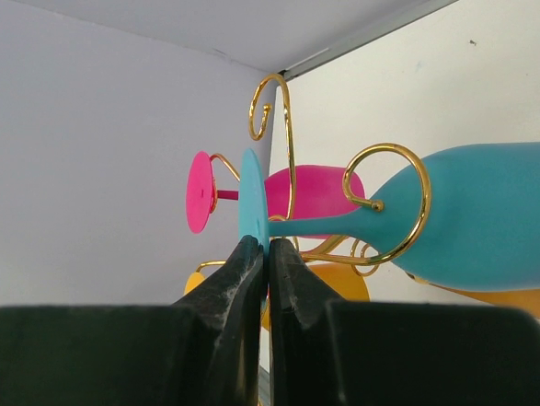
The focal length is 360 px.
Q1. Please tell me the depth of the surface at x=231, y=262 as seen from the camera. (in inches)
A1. 4 in

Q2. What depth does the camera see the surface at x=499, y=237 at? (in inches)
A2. 6 in

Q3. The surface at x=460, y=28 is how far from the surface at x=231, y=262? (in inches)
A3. 21 in

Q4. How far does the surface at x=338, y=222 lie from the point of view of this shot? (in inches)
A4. 7 in

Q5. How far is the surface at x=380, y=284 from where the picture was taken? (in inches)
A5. 23 in

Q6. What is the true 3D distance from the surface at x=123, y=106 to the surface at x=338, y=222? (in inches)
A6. 29 in

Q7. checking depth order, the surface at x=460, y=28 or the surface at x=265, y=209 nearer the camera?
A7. the surface at x=265, y=209

